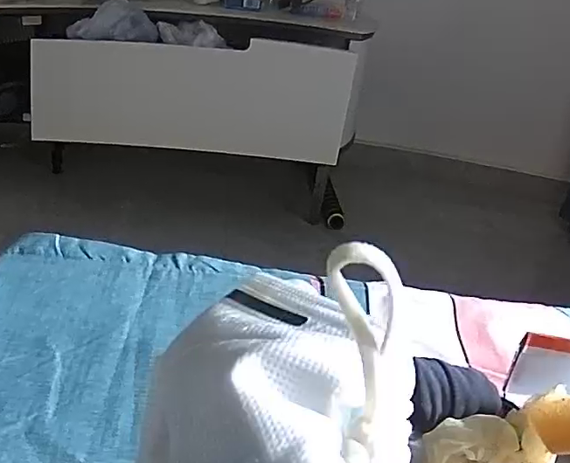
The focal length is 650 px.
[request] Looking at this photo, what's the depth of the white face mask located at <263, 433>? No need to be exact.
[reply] About 13 centimetres.
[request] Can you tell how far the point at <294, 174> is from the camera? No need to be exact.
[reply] About 161 centimetres.
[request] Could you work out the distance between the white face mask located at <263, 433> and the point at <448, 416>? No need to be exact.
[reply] About 26 centimetres.
